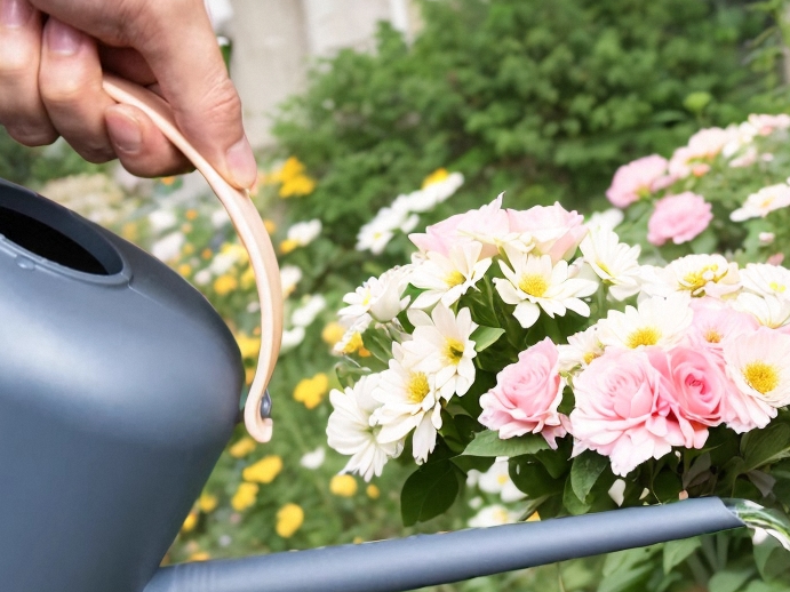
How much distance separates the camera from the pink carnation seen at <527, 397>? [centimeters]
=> 90.6
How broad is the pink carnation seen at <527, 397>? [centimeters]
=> 5.7
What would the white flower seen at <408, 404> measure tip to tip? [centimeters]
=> 6.9
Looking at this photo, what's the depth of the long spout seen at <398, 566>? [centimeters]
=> 82.7
